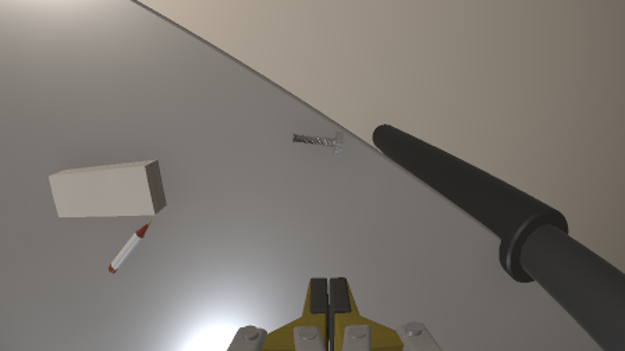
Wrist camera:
how much to nudge the hand left or right for the block at (109,190)
No need to be exact. -> Centering the tool tip on the block at (109,190) calls for a sideways translation of 20 cm to the left.
With depth held fixed, what translation aligns the gripper with the point at (196,84)? No need to be exact. -> In the plane perpendicular to the gripper's axis, the tool must move to align with the point at (196,84) by 11 cm to the left and 8 cm up.
right of the claw: the pen at (128,248)? Yes or no? -> no
How far across, left or right, is the point at (195,238) from the jaws? No need to be exact. -> The lateral offset of the point at (195,238) from the gripper fingertips is 12 cm to the left.
